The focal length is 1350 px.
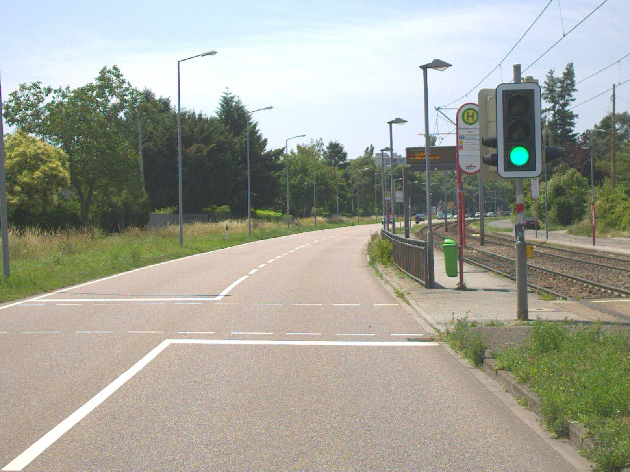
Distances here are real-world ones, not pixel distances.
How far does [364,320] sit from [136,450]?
1143cm

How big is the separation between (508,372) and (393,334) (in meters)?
5.11

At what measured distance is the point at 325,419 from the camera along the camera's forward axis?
402 inches

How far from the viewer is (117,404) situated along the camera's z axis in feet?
35.8

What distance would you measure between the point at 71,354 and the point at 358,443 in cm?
654

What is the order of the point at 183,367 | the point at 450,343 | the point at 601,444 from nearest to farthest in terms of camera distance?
the point at 601,444 → the point at 183,367 → the point at 450,343

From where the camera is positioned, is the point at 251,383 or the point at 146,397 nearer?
the point at 146,397

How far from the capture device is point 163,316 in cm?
2044

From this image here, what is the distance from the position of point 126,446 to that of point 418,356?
6.57 m

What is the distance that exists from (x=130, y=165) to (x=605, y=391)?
69391mm

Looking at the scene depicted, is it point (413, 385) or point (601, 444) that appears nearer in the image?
point (601, 444)

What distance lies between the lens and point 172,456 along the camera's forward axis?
857cm

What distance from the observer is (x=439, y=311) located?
2220cm

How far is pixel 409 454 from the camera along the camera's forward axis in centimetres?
873

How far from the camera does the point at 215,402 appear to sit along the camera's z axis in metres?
11.0

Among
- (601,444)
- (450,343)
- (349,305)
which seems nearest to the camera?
(601,444)

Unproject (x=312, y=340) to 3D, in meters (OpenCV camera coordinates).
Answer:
(-0.04, 1.30, 16.76)

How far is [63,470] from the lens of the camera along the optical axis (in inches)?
318

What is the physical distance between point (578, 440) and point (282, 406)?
272 cm

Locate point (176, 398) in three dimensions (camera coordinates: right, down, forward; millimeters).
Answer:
(-1157, 1346, 11266)

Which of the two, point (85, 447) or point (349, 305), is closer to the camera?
point (85, 447)

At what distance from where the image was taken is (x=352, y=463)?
836cm

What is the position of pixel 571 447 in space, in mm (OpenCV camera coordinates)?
(1712, 1403, 9006)
